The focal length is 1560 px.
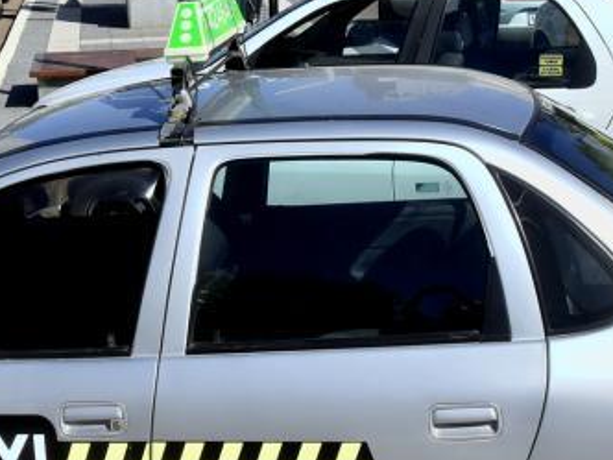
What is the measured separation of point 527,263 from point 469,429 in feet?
1.50

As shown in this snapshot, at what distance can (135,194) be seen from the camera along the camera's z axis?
4335 mm

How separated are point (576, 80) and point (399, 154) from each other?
4.23 metres

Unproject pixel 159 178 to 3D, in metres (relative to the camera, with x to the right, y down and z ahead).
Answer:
(-0.40, -0.14, 4.28)

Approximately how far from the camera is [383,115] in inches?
172

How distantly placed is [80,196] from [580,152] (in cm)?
145

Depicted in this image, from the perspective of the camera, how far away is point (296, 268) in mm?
4227

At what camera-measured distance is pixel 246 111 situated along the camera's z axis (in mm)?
4544

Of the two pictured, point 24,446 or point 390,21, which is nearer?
point 24,446

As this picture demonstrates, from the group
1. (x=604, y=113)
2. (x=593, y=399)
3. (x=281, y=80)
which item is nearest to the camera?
(x=593, y=399)

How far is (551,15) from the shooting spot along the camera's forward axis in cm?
828

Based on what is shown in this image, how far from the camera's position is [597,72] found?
8.20 m

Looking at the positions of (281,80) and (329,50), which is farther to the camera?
(329,50)

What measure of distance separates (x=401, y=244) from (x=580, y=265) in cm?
48

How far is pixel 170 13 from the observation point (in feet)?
70.5

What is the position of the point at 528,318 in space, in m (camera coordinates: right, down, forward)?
(0.57, 0.23, 4.06)

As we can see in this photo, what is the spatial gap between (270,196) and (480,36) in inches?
168

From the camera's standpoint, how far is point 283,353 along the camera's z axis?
413 centimetres

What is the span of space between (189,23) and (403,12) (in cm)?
141

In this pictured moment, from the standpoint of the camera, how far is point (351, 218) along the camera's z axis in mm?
4350

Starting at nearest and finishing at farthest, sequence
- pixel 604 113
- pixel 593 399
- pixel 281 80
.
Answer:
pixel 593 399 → pixel 281 80 → pixel 604 113

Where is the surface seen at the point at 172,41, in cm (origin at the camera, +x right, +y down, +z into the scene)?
(-64, -90, 748)

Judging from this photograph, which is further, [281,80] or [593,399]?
[281,80]
